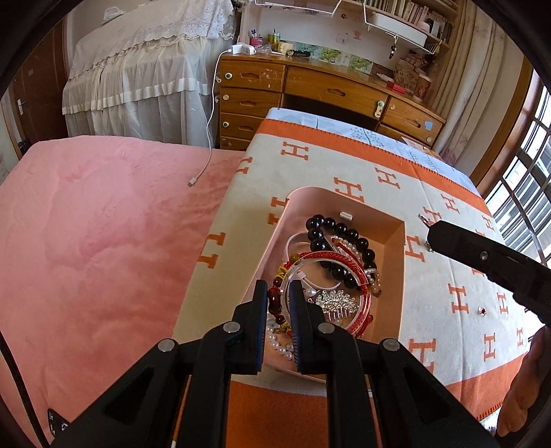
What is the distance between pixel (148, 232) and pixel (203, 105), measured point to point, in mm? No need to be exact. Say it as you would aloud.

nine hundred twenty-nine millimetres

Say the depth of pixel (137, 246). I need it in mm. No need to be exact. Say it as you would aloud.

three hundred forty-four millimetres

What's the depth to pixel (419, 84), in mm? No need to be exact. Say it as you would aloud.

seven hundred forty-eight millimetres

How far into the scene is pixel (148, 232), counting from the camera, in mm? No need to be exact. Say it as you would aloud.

three hundred sixty-four millimetres

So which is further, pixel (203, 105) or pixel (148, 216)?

pixel (203, 105)

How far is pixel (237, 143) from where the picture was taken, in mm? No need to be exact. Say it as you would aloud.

one thousand one hundred forty-six millimetres

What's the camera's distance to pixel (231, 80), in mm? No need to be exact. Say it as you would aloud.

eight hundred forty-three millimetres

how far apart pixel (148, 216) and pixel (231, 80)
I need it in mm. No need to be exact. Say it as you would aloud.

eight hundred sixty-three millimetres

